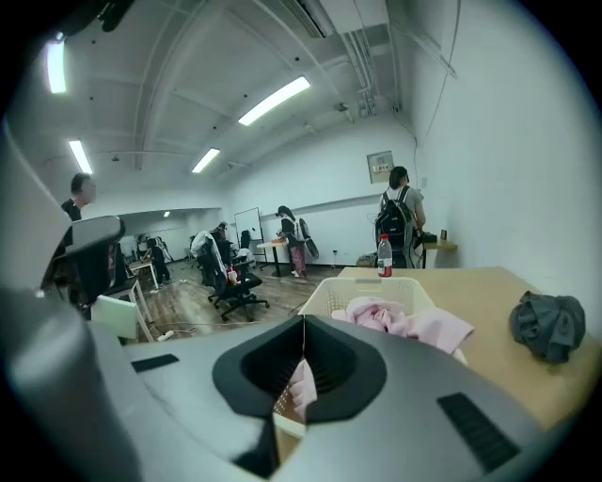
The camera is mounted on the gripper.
is point (337, 147) closer than 1 meter to the camera -> no
How far off is point (251, 152) from whoever took this picture in meters? -> 3.12
the depth at point (344, 273) in meters? -> 0.81
Let me know the depth of point (180, 194). [meters] -> 3.48
What is the distance between the camera and point (223, 165) in meters? -> 3.61
Which is closer to the camera if you compare point (195, 226) and point (407, 142)? -> point (407, 142)
Distance from point (251, 152) to point (337, 147) in meters? -> 2.12
